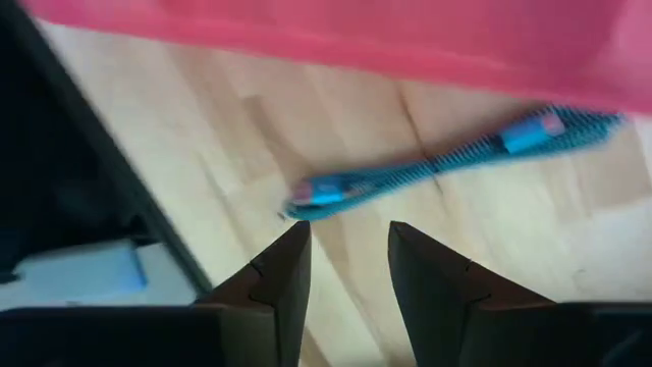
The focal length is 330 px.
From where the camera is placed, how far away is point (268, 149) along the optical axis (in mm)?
201

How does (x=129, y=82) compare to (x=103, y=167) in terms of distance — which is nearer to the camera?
(x=129, y=82)

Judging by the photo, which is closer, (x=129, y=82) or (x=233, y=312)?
(x=233, y=312)

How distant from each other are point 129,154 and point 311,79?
14.1 cm

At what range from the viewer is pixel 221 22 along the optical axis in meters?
0.180

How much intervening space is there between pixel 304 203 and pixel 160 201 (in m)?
0.119

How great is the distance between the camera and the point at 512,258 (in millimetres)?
193

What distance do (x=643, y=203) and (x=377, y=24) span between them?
161 mm

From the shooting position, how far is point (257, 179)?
21.1cm

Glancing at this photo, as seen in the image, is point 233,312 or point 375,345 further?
point 375,345

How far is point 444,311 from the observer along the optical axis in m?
0.066

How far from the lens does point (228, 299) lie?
0.060 m

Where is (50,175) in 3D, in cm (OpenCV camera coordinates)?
(-20.5, -0.4, 24.6)

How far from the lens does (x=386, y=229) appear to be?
205 mm

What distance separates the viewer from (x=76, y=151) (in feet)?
0.765

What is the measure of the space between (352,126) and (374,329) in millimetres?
149

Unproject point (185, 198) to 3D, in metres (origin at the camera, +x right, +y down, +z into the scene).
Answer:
(-0.097, 0.012, 0.234)
